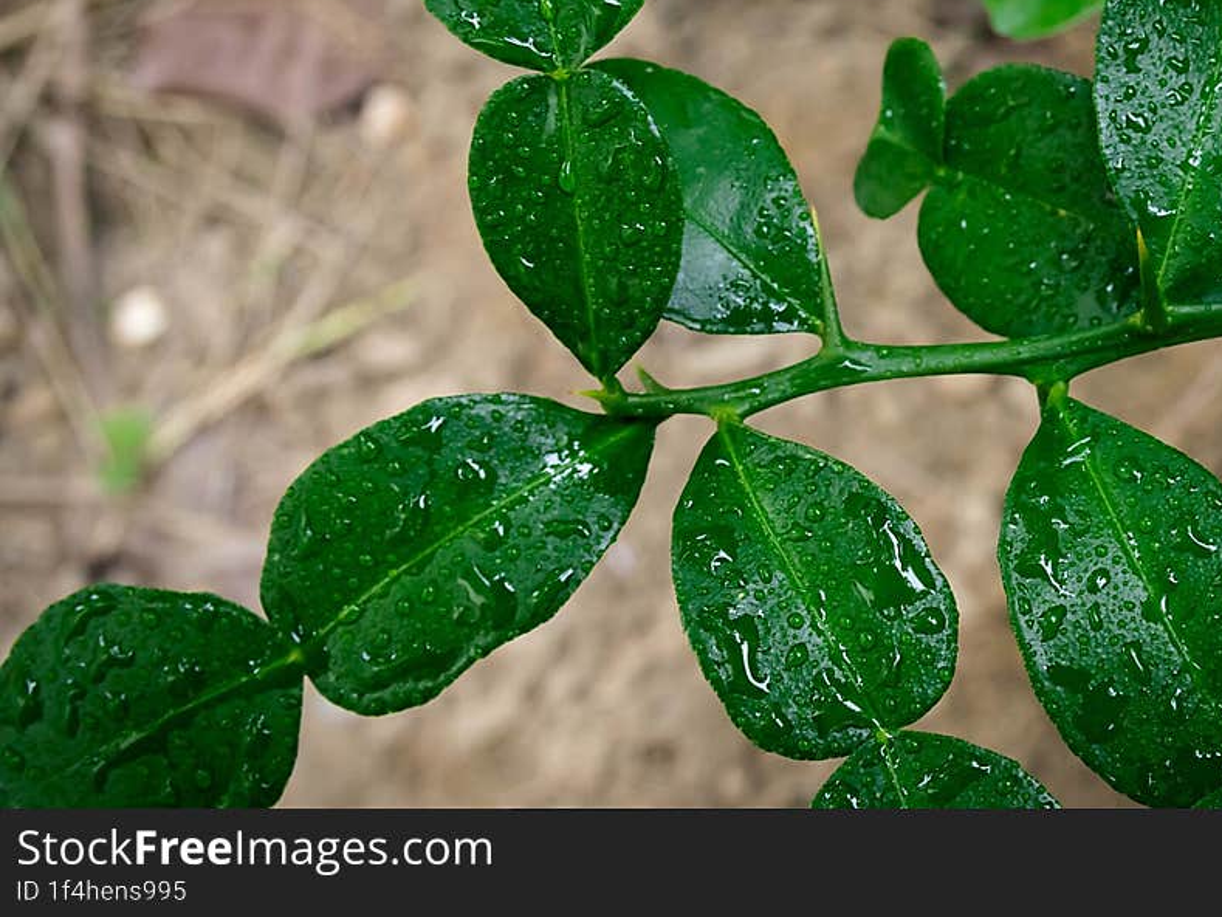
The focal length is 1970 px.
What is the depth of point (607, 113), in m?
0.246
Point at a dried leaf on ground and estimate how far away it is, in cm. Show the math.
Position in the image: (257, 54)
Opposite edges: (140, 45), (375, 64)
Apparent size = √((375 - 140)² + (64 - 45)²) = 236 px
Physical size ≈ 7.5 cm
Distance from the camera = focal length · physical size / apparent size = 1970 · 7.5 / 236 = 62.6 cm
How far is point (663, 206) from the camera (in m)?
0.249
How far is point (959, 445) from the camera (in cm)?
56.0
